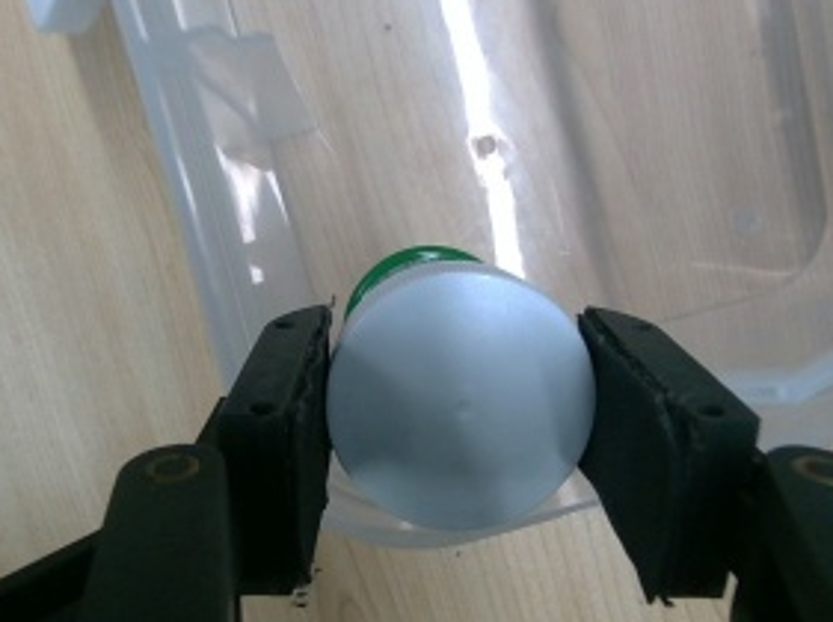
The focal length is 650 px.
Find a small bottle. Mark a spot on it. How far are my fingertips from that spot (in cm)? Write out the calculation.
Where the fingertips would meet: pixel (450, 354), depth ~ 11.2 cm
Small bottle: pixel (460, 404), depth ~ 8.9 cm
Forward = object depth - fingertip depth = 8.9 - 11.2 = -2.3 cm
Right of the fingertips ~ 0.0 cm
Down from the fingertips ~ 0.6 cm
Straight-line distance = sqrt(forward**2 + right**2 + down**2) = sqrt((-2.3)**2 + 0.0**2 + 0.6**2) = 2.4 cm
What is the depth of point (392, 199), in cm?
21.2
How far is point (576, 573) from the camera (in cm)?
22.9
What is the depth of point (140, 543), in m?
0.058
